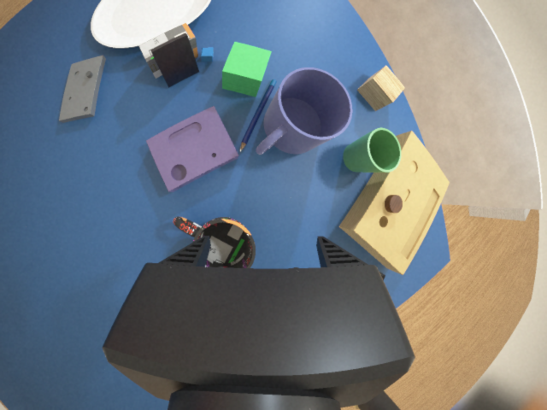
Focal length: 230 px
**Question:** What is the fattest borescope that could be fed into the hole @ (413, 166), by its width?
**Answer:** 0.8 inches

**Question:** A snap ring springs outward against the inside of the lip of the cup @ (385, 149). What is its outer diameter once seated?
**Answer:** 2.2 inches

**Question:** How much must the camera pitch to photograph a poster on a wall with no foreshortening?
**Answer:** 78 degrees

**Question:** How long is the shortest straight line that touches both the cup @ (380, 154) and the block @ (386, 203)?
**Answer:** 0.6 inches

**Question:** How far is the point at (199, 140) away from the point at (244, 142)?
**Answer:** 2.5 inches

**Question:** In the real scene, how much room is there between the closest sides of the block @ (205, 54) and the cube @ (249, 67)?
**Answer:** 1.2 inches

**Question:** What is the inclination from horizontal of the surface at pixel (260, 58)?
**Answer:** 0 degrees

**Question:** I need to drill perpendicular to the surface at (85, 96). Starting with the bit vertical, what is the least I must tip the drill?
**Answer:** 0 degrees

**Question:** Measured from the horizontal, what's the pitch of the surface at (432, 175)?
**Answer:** 0 degrees

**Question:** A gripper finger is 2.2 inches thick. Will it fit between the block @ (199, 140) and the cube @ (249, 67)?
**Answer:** nope

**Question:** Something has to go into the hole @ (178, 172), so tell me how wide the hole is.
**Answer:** 0.8 inches

